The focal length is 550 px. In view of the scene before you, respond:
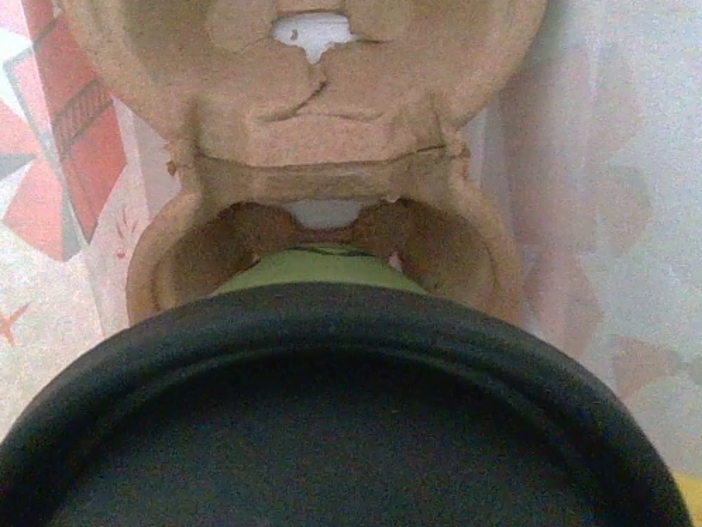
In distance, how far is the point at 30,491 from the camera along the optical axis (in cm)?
6.2

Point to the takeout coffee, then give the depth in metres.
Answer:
(327, 469), 0.052 metres

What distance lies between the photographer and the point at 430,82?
126 millimetres

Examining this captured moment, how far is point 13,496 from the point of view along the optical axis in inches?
2.41

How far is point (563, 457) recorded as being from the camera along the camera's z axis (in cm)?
6.8

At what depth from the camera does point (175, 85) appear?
0.12 m

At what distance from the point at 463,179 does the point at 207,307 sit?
0.08 metres

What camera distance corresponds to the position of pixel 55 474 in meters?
0.06

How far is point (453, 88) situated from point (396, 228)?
4.4 cm

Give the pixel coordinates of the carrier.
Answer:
[315,103]

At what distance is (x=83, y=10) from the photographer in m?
0.11

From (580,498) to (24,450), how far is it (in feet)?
0.21

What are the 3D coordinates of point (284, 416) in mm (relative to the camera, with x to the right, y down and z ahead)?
(-7, 16, 57)

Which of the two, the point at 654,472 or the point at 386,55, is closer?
the point at 654,472

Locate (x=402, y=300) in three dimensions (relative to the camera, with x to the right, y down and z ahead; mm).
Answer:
(6, 4, 62)

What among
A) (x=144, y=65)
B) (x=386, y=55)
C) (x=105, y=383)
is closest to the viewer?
(x=105, y=383)

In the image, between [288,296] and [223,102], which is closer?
[288,296]

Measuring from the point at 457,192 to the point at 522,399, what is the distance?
6.7 centimetres

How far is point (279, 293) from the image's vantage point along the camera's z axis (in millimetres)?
61
